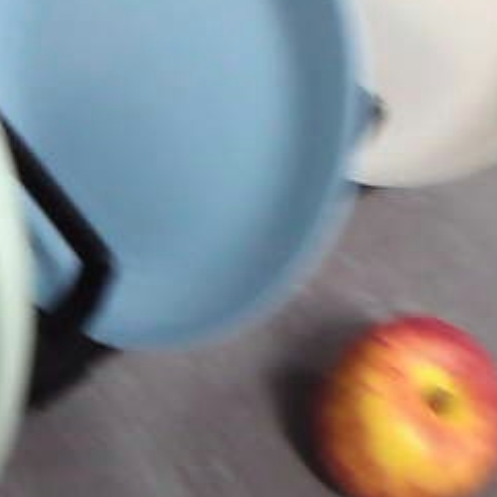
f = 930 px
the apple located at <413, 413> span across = 7.7 cm.
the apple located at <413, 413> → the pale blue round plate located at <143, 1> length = 19.1 cm.
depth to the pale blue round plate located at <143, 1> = 37.9 cm.
